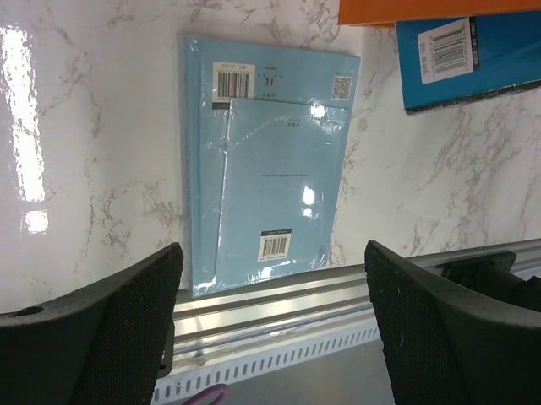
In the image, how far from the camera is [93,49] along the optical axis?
8.10 inches

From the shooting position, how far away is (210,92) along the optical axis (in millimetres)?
237

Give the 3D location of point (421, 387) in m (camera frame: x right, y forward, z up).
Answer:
(0.040, 0.090, -0.051)

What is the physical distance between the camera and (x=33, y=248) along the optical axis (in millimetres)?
234

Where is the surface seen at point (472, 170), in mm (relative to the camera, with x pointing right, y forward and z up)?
(266, 445, 46)

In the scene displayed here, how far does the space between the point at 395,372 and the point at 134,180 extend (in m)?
0.214

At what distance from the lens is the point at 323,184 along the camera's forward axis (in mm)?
318

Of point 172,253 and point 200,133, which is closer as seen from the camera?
point 172,253

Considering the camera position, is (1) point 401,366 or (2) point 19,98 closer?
(1) point 401,366

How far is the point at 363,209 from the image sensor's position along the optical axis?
0.376 metres

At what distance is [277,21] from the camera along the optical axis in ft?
0.824

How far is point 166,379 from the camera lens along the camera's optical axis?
0.334 m

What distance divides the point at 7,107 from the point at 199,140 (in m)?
0.116

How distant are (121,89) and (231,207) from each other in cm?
12.0

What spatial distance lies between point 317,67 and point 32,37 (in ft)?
0.629

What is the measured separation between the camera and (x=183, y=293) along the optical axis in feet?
1.010

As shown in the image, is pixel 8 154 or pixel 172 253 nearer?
pixel 172 253
